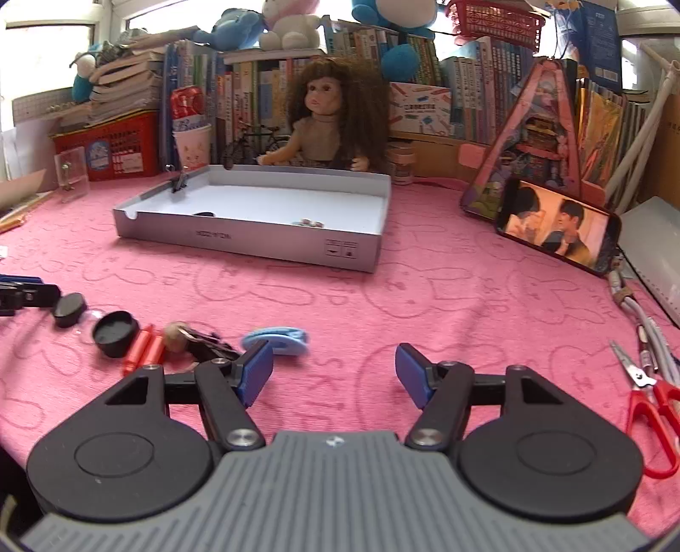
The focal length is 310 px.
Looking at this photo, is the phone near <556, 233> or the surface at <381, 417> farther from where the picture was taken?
the phone near <556, 233>
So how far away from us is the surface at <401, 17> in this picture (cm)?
approximately 49.0 cm
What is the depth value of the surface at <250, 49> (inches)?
approximately 20.6 in
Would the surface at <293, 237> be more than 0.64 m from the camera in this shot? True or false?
false
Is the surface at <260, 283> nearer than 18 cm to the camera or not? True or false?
false
